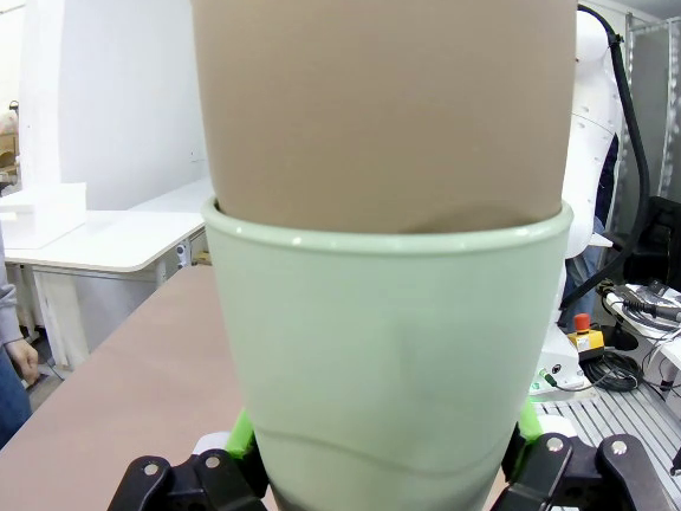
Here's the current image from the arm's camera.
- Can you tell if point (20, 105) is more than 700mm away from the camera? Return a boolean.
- true
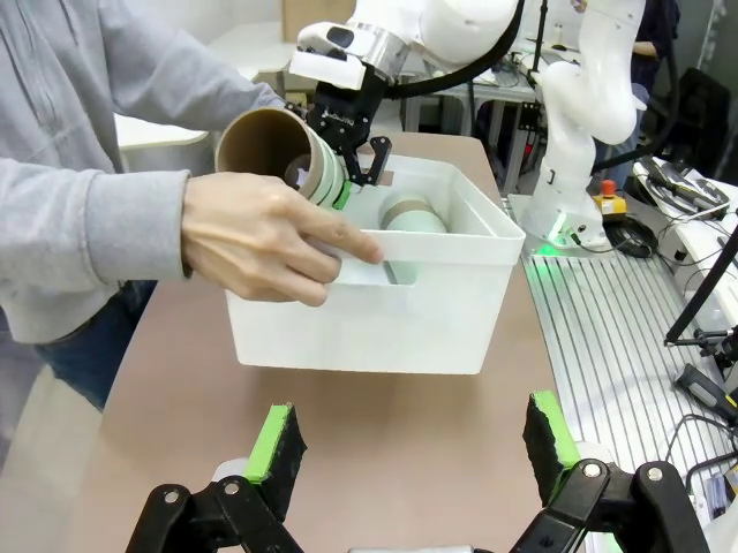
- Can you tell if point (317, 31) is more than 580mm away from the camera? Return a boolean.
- false
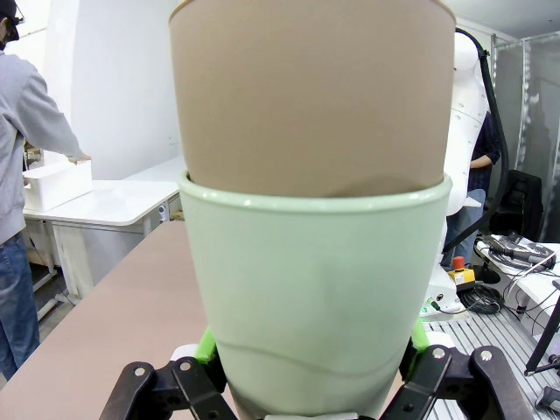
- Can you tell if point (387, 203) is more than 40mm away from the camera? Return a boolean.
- true
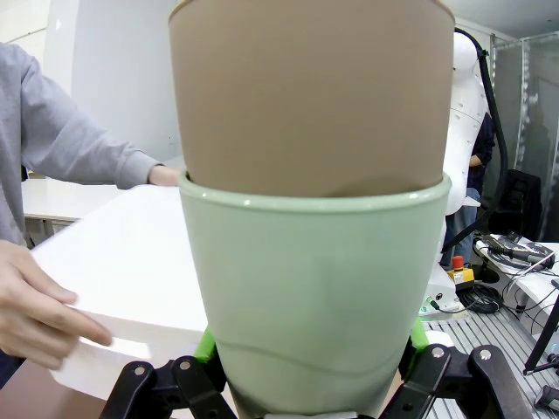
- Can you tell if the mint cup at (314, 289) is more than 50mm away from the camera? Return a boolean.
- true
